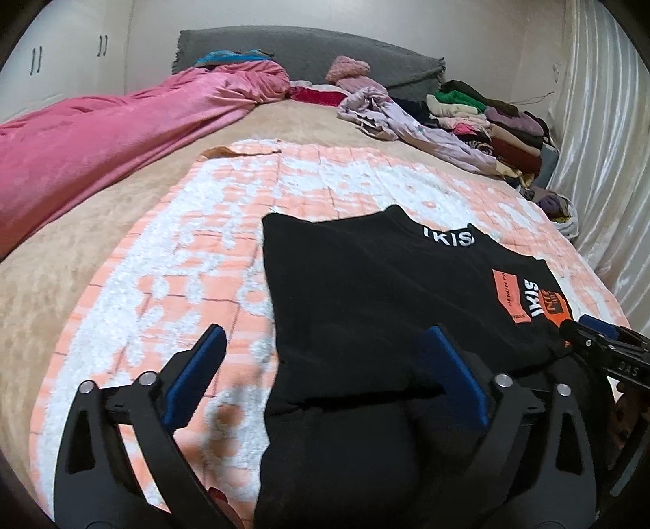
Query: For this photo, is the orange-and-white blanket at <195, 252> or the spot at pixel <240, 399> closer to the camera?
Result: I'd say the spot at pixel <240, 399>.
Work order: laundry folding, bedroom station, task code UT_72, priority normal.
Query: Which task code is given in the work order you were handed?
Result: UT_72
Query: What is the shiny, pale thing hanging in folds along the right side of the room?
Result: A curtain
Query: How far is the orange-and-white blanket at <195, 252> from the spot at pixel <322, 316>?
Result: Just about 13.2 centimetres.
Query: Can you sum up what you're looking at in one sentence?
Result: A black shirt is laid out on an orange-and-white blanket on a bed, with black-and-blue grippers in front of it, a pink cover on the left and a pile of folded clothes at the back right.
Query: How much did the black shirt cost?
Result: I can't tell its price from the photo.
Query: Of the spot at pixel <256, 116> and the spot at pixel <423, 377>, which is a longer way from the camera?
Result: The spot at pixel <256, 116> is the farther one.
